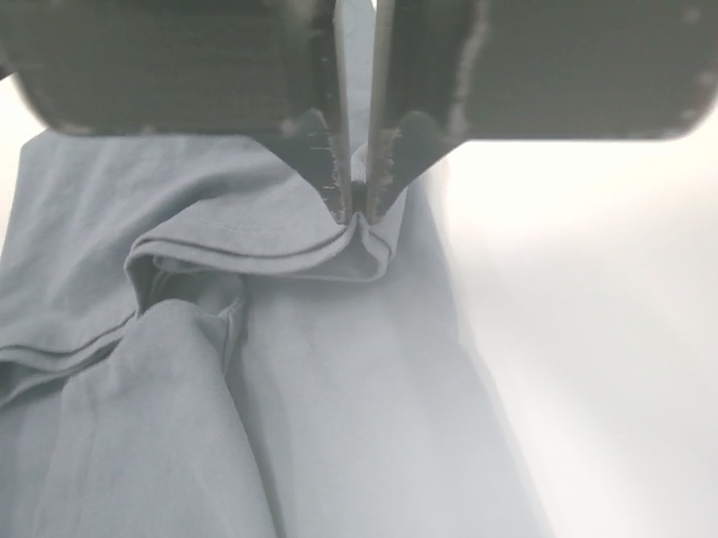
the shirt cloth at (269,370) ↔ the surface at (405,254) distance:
65mm
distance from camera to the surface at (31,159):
265mm
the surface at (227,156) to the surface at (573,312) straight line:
163mm
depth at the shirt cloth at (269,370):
157mm
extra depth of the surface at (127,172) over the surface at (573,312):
89mm
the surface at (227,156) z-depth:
206mm
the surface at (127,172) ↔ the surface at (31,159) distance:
90mm
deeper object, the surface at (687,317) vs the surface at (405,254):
the surface at (405,254)
